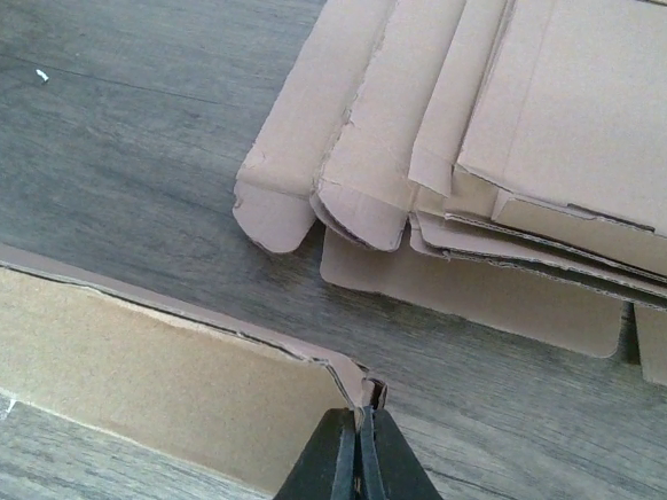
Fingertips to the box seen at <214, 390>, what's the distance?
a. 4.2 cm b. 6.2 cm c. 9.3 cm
a.
